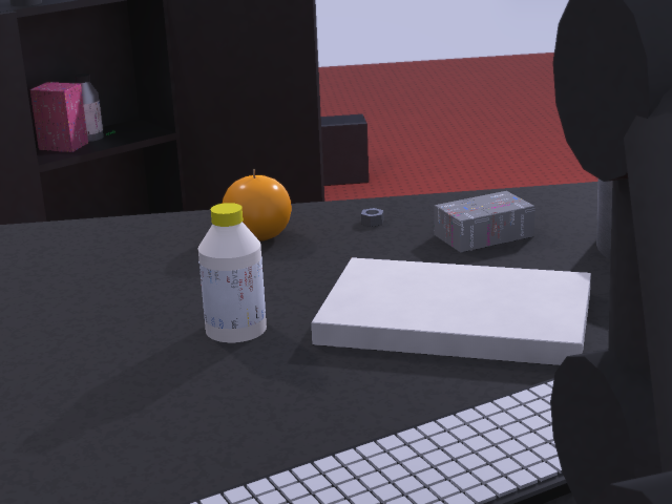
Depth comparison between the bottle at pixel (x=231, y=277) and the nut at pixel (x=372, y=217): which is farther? the nut
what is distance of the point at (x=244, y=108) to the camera 93.6 inches
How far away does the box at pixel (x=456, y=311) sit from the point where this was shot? 43.4 inches
